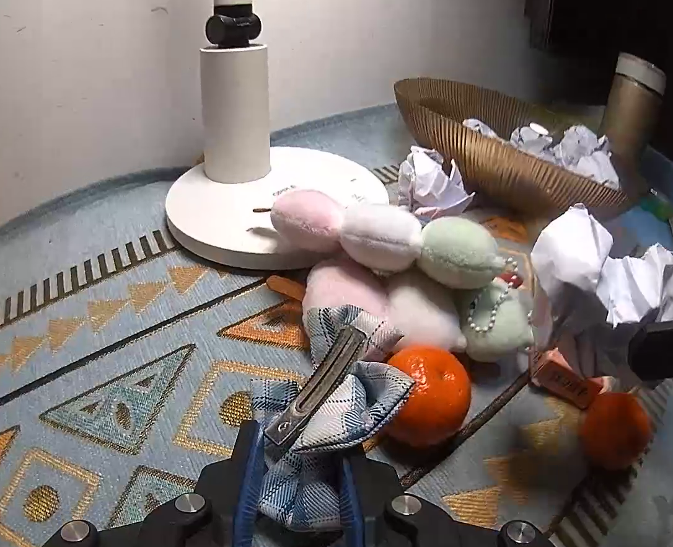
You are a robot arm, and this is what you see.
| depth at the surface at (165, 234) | 24.0 centimetres |
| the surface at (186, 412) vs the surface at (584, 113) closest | The surface at (186, 412) |
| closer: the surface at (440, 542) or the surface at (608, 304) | The surface at (440, 542) |
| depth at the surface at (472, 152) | 26.1 centimetres |
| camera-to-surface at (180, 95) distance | 27.5 centimetres |
